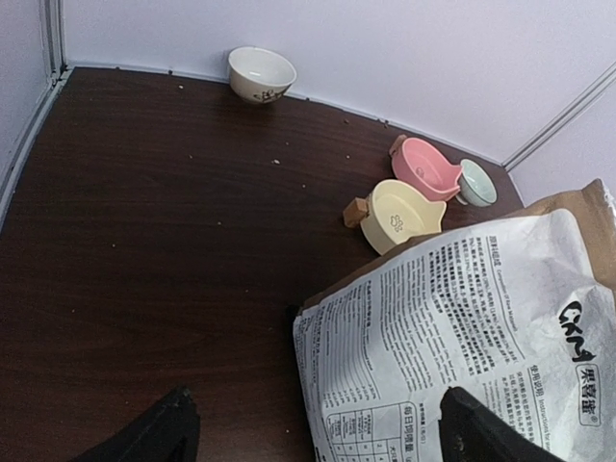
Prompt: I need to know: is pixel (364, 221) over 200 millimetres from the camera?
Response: yes

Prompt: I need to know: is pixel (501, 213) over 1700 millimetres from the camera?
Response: no

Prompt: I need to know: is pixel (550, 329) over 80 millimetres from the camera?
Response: yes

